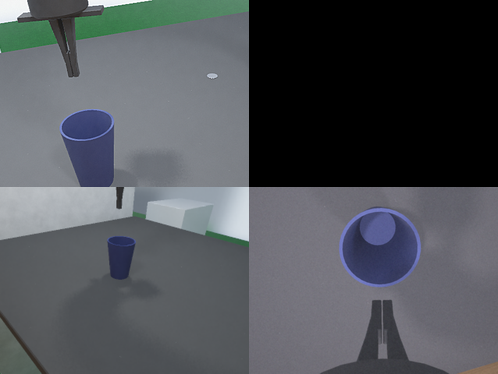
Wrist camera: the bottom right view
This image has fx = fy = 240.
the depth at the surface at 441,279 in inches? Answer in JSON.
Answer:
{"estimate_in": 13.7}
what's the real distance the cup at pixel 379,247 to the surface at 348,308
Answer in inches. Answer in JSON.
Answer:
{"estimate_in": 4.4}
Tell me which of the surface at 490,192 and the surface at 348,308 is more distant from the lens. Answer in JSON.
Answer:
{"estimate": "surface at 348,308"}
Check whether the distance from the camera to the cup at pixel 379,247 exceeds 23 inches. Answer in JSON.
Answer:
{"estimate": false}
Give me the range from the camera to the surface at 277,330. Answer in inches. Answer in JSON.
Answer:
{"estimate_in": 15.1}
